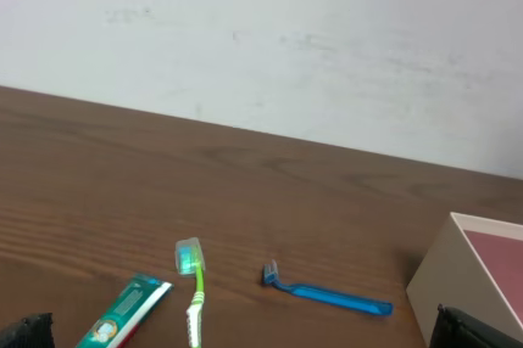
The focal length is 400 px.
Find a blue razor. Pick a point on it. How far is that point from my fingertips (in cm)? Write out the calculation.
Where the fingertips would meet: at (232, 331), depth ≈ 9.5 cm
Blue razor: at (361, 304), depth ≈ 33.0 cm
Forward = object depth - fingertip depth = 33.0 - 9.5 = 23.5 cm
Right of the fingertips ≈ 10.6 cm
Down from the fingertips ≈ 6.1 cm
Straight-line distance = √(forward² + right² + down²) = √(23.5² + 10.6² + 6.1²) = 26.5 cm
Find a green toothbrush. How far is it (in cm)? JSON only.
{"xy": [190, 264], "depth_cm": 33.2}
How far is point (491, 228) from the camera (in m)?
0.32
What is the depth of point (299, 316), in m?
0.32
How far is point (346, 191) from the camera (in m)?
0.51
